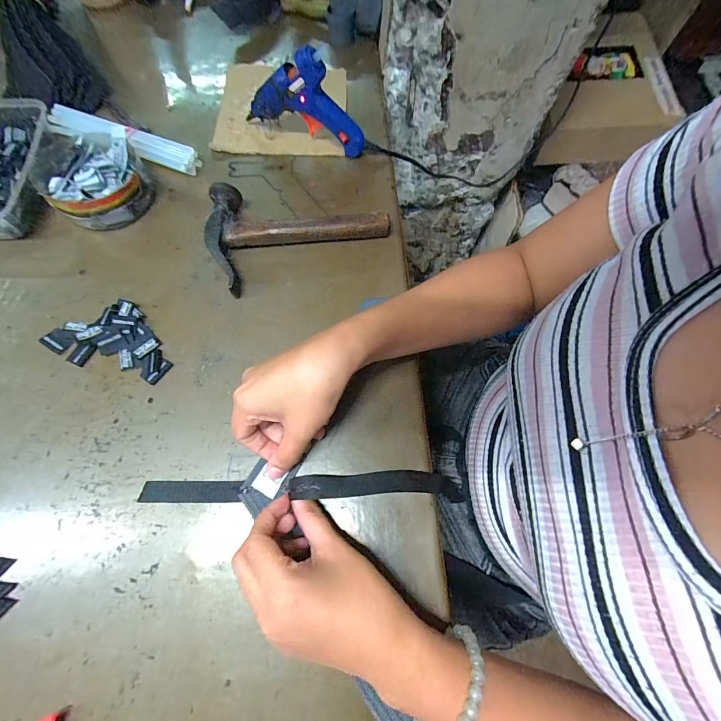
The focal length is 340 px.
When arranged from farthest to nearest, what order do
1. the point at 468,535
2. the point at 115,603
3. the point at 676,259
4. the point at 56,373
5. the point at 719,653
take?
the point at 468,535 → the point at 56,373 → the point at 115,603 → the point at 676,259 → the point at 719,653

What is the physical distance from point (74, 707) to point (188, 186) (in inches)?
18.04

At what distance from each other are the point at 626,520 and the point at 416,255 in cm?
59.6

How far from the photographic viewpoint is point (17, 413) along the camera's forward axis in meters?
0.295

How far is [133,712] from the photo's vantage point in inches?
8.94

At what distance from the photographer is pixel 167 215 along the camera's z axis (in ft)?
1.254

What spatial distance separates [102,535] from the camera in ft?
0.863

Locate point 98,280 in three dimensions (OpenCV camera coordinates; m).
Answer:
(-0.266, -0.081, 0.349)

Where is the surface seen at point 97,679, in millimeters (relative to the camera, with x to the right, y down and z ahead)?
(-178, 216, 233)

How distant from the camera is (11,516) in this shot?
0.266 meters

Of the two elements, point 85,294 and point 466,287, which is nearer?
point 466,287

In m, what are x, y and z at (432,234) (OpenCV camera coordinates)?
(0.133, -0.234, 0.635)

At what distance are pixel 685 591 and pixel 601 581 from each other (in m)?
0.034

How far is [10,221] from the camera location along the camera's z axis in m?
0.347

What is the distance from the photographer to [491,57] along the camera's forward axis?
37.3 cm

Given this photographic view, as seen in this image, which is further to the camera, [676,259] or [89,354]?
[89,354]

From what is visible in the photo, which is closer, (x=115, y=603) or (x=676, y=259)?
(x=676, y=259)

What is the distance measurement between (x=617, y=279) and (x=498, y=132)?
0.371 meters

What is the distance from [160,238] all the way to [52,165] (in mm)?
129

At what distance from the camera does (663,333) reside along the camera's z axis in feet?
0.532

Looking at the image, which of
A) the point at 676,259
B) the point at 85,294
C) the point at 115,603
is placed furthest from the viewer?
the point at 85,294

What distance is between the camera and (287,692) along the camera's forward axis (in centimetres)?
23.2

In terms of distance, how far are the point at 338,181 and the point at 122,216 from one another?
0.236 meters
